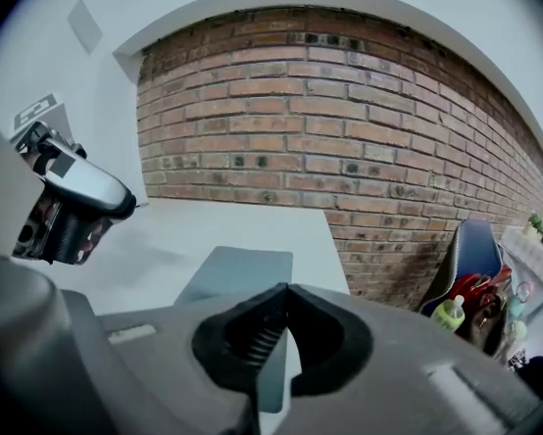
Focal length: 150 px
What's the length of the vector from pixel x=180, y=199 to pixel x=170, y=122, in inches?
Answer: About 12.1 in apart.
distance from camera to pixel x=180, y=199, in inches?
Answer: Somewhere near 22.8 in.
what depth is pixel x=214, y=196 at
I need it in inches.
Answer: 21.4 in.
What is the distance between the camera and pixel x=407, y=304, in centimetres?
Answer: Close to 64.3 cm.
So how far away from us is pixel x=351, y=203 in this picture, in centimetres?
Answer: Estimated at 46.3 cm.
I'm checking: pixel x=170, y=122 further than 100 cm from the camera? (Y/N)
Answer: N
